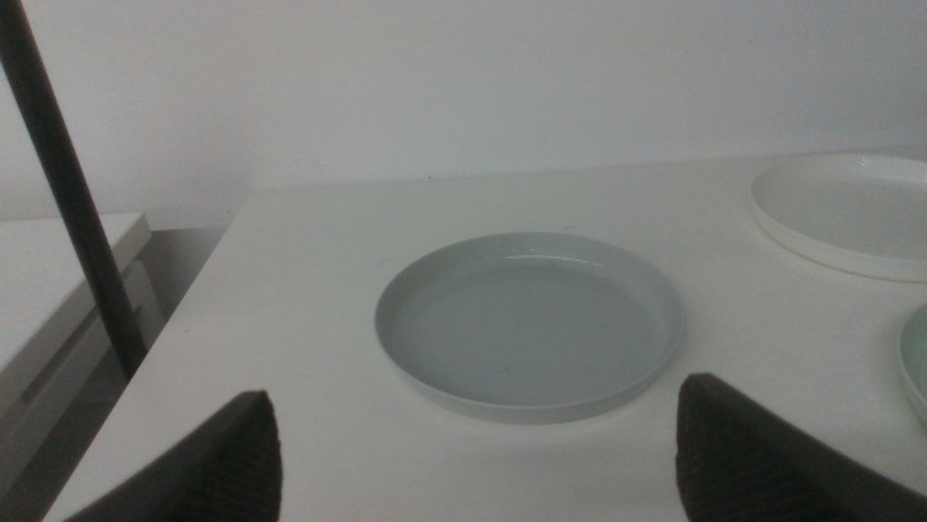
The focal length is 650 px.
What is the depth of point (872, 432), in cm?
31.0
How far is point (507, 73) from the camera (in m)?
0.574
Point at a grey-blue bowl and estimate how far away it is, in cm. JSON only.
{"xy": [529, 322], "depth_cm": 41.1}
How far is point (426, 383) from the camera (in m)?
0.365
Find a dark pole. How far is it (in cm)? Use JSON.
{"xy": [67, 189], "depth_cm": 39.7}
